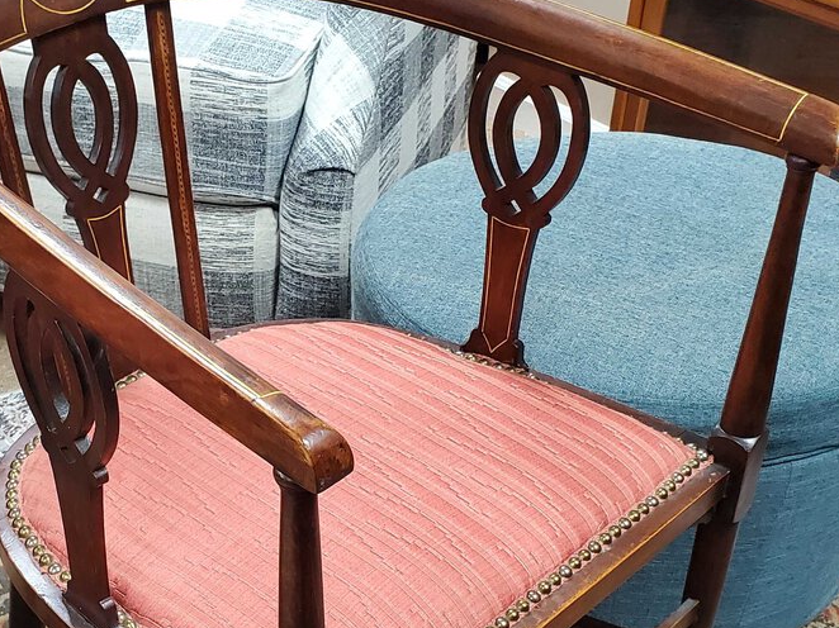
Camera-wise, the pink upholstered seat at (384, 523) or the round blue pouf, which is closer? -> the pink upholstered seat
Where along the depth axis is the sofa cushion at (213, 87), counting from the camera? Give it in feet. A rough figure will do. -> It's roughly 7 ft from the lens.
